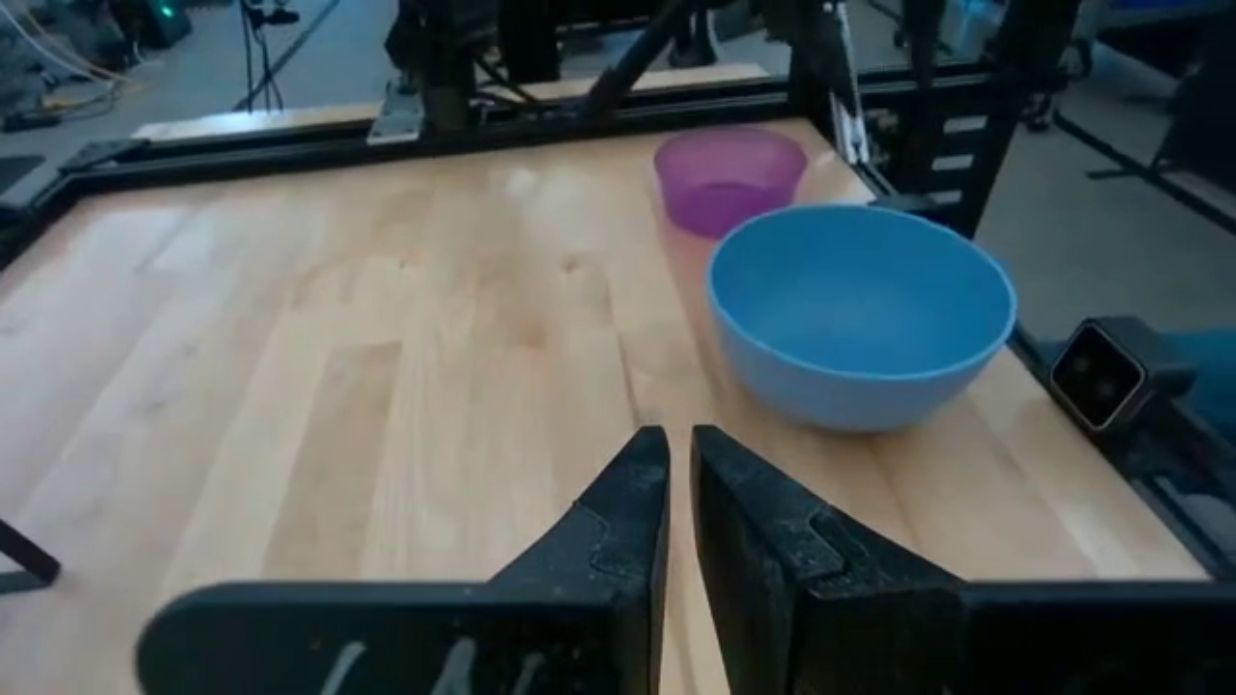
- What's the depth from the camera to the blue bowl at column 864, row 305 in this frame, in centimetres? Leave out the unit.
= 37.4
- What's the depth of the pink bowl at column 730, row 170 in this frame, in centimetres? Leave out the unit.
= 51.8
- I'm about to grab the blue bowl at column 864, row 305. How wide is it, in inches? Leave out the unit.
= 5.4
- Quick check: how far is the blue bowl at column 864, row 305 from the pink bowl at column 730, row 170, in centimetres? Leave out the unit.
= 19.8
